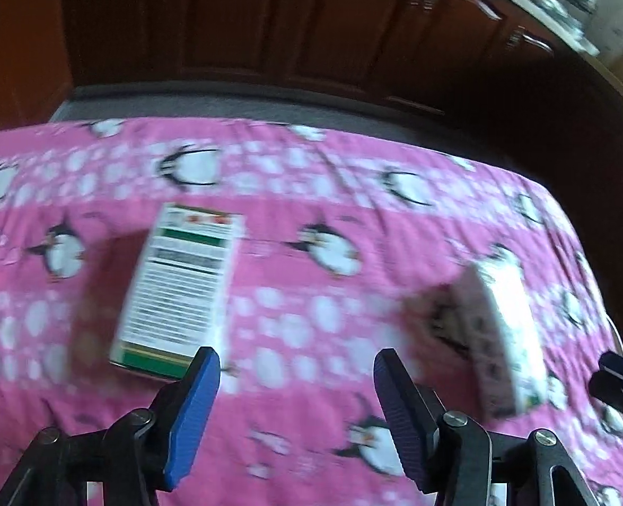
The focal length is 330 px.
the spot at (99, 491) or the spot at (349, 213) in front:
the spot at (99, 491)
the spot at (74, 129) rearward offset from the spot at (290, 418):
2.6 inches
the spot at (565, 374) camera range:
9.2 inches
